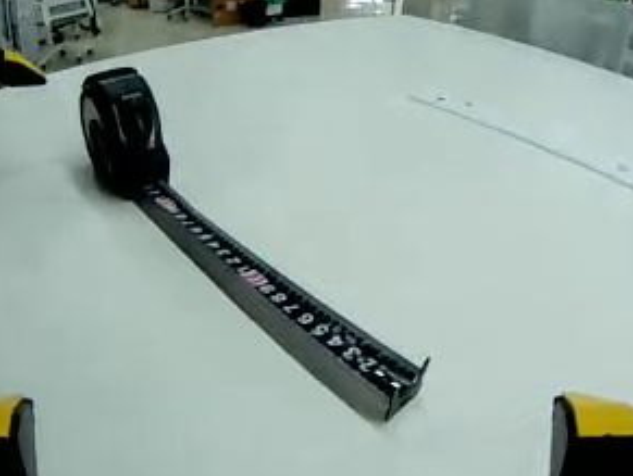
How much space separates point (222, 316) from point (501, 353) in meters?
0.144

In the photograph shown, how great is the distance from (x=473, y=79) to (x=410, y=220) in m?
0.408

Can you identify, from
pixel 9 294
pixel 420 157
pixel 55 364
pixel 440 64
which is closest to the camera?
pixel 55 364

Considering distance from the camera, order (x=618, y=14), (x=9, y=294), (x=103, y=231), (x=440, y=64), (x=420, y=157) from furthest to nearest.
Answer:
(x=618, y=14)
(x=440, y=64)
(x=420, y=157)
(x=103, y=231)
(x=9, y=294)

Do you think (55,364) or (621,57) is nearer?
(55,364)

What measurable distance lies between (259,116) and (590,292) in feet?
1.120

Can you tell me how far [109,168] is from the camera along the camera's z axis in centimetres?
30.8

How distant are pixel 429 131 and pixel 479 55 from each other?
0.426 metres

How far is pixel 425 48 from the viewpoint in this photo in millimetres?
747

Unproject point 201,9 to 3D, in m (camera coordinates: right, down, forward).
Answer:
(-1.201, -2.364, 4.266)

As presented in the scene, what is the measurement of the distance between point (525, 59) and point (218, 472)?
2.826 ft

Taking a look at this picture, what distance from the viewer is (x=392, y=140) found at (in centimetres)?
41.7

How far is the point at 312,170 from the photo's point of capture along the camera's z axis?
361 mm

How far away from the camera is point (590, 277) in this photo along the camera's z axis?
26.6cm

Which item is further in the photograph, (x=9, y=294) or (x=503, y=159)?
(x=503, y=159)

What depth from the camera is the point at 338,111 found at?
46.7 centimetres

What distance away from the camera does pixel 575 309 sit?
24.2cm

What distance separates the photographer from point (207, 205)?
313 millimetres

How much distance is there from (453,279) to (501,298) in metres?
0.031

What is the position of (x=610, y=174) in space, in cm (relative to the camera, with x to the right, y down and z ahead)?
(29.3, -5.4, 38.9)

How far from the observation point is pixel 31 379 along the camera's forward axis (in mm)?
183

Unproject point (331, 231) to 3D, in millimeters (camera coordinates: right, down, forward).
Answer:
(10, -4, 297)

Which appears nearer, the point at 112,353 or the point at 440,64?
the point at 112,353
